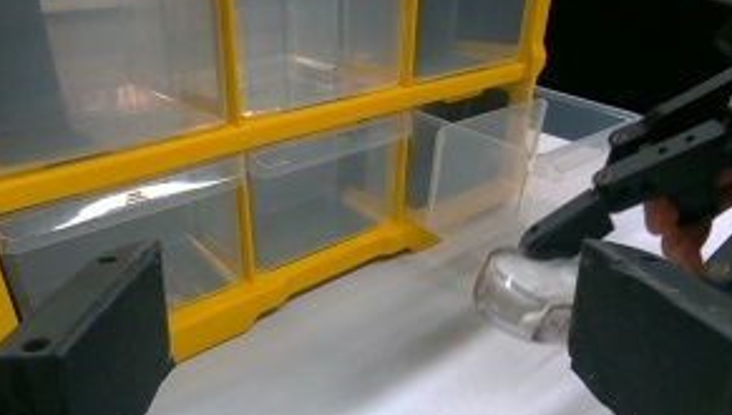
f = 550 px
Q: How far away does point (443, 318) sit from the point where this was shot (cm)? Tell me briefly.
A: Seen from the camera, point (443, 318) lies at a depth of 33.2 centimeters.
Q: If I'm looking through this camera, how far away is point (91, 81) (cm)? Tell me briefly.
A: Seen from the camera, point (91, 81) lies at a depth of 21.6 centimeters.
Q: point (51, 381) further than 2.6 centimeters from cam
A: yes
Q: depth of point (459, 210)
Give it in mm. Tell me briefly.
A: The camera is separated from point (459, 210) by 339 millimeters.
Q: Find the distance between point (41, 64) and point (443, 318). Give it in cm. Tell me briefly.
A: As the crow flies, point (41, 64) to point (443, 318) is 24.7 centimeters.
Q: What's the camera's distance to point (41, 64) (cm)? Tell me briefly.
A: Relative to the camera, point (41, 64) sits at a depth of 20.1 centimeters.
